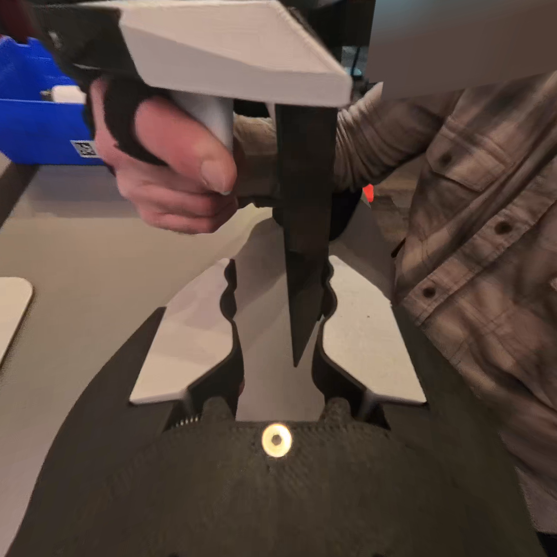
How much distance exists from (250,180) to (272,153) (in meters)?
0.033

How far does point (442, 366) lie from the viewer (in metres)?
0.068

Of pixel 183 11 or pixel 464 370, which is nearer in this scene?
pixel 183 11

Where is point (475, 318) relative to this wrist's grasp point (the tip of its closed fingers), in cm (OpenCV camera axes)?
(20.9, 5.3, 10.5)

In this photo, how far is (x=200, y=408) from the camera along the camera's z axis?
0.216 ft

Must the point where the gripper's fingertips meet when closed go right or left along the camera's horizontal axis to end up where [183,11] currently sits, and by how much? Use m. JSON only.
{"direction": "left", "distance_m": 0.024}

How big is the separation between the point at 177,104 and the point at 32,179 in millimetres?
483

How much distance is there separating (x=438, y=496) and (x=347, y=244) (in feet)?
1.189

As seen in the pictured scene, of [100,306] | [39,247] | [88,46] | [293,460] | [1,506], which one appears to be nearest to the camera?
[293,460]

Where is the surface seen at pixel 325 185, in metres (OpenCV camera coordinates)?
(0.018, -0.036, 0.090)

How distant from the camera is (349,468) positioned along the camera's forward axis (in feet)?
0.148

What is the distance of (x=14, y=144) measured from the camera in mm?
361

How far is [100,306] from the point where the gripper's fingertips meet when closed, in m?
0.271

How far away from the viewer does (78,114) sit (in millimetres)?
331

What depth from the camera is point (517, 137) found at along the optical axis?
21.4 centimetres

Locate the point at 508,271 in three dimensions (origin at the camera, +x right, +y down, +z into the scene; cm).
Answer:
(22.5, -0.7, 22.9)

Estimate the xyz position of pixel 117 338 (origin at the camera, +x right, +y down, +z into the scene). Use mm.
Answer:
(-189, 70, 274)

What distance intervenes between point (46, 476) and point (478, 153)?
0.353 m

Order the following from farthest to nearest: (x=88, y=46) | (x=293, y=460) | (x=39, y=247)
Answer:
(x=39, y=247) → (x=88, y=46) → (x=293, y=460)

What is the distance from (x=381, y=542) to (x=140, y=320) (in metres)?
0.312

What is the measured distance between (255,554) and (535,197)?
30.9cm

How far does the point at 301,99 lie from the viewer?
55mm

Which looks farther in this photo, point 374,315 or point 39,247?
point 39,247

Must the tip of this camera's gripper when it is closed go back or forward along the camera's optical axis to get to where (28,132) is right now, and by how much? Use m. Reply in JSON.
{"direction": "forward", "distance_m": 0.205}

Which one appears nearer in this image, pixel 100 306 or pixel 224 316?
pixel 224 316

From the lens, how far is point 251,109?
213mm

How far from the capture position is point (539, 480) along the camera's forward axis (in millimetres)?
260
